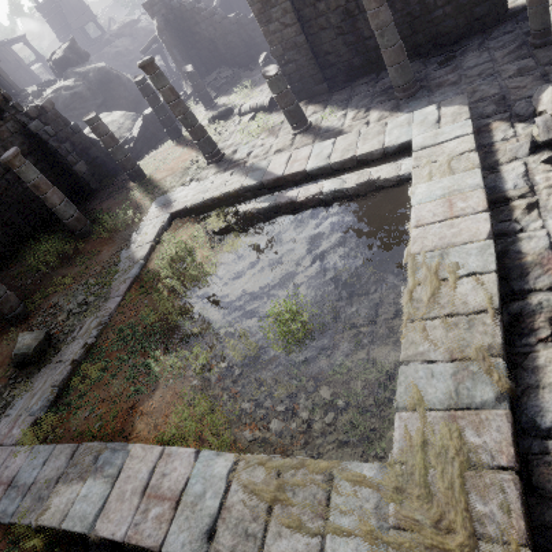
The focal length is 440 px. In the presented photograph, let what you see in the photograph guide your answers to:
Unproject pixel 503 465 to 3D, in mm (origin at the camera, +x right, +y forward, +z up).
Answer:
(2256, 4484, -1850)

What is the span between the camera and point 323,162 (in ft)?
35.1

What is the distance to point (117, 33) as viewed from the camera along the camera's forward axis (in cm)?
4380

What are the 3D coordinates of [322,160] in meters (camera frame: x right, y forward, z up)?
(1.18, 10.79, 2.92)

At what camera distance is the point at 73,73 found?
2786 centimetres

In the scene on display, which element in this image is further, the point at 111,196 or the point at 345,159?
the point at 111,196

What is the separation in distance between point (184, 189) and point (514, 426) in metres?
11.6

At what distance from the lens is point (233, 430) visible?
6.98m

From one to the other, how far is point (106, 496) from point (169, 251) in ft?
22.2

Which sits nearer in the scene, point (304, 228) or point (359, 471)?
point (359, 471)

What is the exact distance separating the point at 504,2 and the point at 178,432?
46.9 ft

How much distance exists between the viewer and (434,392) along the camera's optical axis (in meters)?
5.30

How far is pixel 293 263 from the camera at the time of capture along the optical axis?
9436mm

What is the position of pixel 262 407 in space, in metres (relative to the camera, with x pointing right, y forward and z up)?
(-0.21, 7.05, -2.02)

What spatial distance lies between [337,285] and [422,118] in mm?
4724

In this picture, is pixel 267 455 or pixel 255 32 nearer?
pixel 267 455

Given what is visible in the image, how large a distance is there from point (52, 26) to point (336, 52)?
4884 centimetres

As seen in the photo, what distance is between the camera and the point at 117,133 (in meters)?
23.1

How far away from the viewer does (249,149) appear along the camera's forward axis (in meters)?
14.6

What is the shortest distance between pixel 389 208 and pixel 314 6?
8459 millimetres

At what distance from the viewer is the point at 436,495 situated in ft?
15.0

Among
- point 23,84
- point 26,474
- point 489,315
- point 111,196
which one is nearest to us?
point 489,315

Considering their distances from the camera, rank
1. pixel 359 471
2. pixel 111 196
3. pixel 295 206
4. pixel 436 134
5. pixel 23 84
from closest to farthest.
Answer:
1. pixel 359 471
2. pixel 436 134
3. pixel 295 206
4. pixel 111 196
5. pixel 23 84
